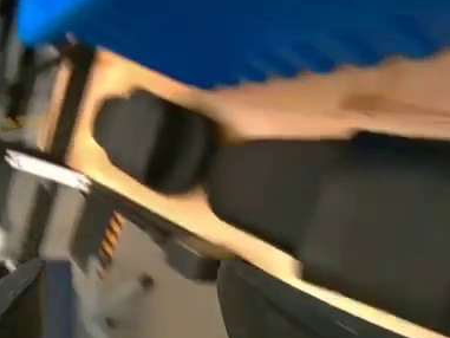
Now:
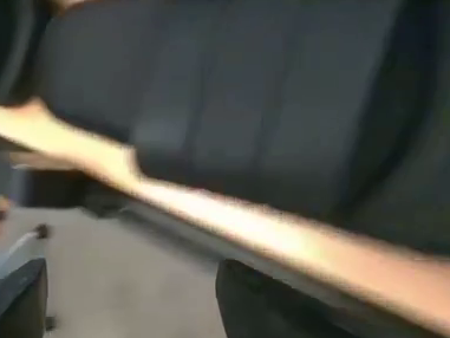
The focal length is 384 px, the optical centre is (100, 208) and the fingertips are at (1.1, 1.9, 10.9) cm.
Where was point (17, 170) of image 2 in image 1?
[194, 254]
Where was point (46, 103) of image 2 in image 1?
[210, 204]
